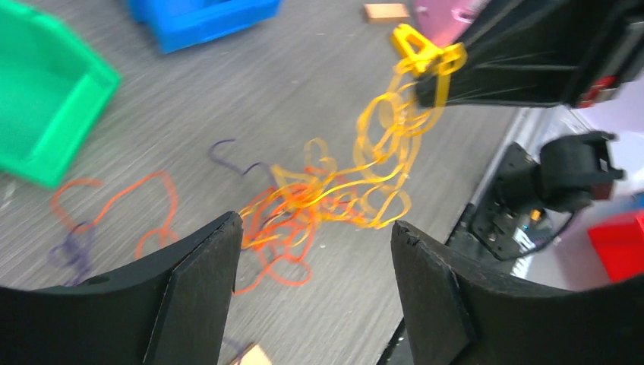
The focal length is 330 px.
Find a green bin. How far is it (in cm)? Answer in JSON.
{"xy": [59, 83], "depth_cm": 31.9}
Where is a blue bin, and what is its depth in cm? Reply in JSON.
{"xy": [186, 23], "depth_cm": 33.0}
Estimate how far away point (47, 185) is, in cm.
26.7
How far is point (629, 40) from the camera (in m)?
0.149
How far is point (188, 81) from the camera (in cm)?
37.2
